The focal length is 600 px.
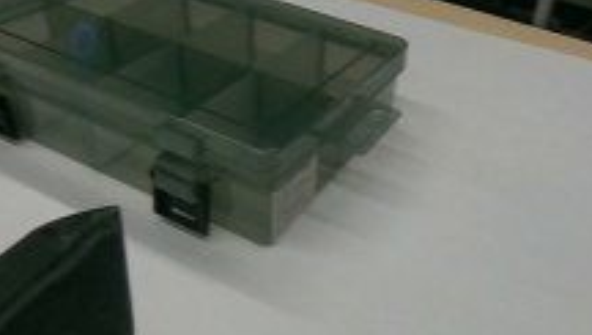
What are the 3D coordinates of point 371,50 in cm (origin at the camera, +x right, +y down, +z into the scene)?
(4.1, -6.2, 31.9)

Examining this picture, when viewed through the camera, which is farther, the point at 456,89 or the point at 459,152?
the point at 456,89

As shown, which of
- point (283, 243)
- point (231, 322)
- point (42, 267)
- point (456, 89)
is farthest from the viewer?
point (456, 89)

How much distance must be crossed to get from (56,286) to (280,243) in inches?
7.37

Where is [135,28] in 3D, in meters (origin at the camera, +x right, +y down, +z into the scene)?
(-0.081, -0.071, 0.319)

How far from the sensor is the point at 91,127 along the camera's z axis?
0.270 meters

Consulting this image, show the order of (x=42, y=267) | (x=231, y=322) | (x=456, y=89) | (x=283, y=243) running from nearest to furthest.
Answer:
(x=42, y=267)
(x=231, y=322)
(x=283, y=243)
(x=456, y=89)

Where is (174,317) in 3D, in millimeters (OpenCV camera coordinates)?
(-44, 55, 223)

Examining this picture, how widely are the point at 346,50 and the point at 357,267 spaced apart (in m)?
0.136

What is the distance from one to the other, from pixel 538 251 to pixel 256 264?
0.124 meters

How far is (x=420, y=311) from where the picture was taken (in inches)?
8.92

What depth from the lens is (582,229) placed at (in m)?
0.266

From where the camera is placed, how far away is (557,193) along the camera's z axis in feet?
0.938

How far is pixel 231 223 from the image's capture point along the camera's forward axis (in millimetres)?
253

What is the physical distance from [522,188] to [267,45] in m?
0.169

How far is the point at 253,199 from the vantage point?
0.237 metres

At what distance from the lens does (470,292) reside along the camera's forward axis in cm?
23.4

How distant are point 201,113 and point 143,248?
0.201ft

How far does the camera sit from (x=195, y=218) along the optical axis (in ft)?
0.810

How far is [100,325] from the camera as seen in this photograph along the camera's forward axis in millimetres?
80

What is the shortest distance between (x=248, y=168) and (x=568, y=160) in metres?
0.183

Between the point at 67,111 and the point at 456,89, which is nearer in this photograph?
the point at 67,111

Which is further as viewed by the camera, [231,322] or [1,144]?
[1,144]
